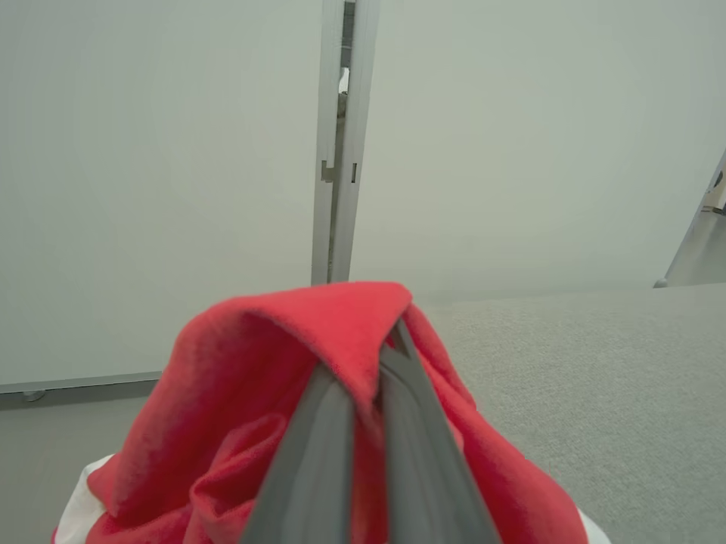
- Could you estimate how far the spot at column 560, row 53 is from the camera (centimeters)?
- 69.6 centimeters
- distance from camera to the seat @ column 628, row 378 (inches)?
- 16.3 inches
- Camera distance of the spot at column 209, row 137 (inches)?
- 24.3 inches
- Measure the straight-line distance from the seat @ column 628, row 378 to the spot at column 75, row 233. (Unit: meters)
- 0.844 meters
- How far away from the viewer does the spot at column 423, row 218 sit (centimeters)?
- 77.5 centimeters
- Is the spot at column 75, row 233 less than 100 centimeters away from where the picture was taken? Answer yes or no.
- yes
